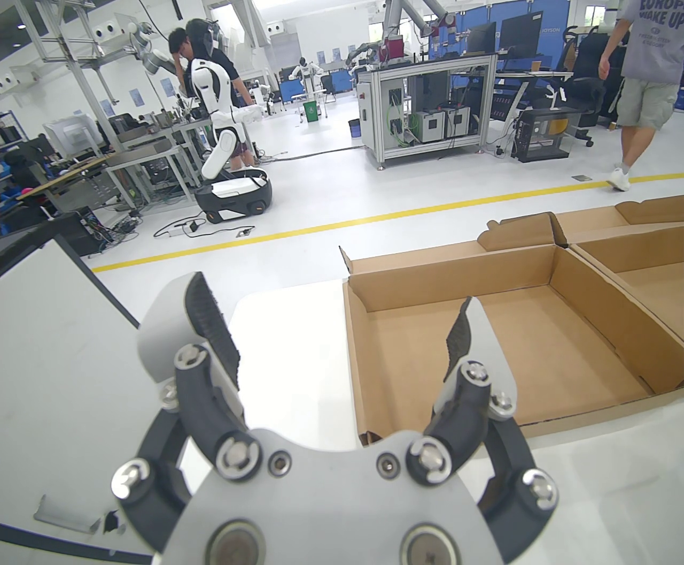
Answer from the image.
Prompt: Judge whether the surface at (x=338, y=109) lies more than 3.6 metres away from the camera.
Response: Yes

Prompt: Distance of the surface at (x=101, y=241) from the lens? Use meters.
Response: 2.66

Prompt: Looking at this photo, would you say the surface at (x=249, y=22) is nearer to the camera than the surface at (x=249, y=172)?
Response: No

Prompt: What is the distance between the camera and the surface at (x=95, y=458)? Use meters.
Response: 0.36

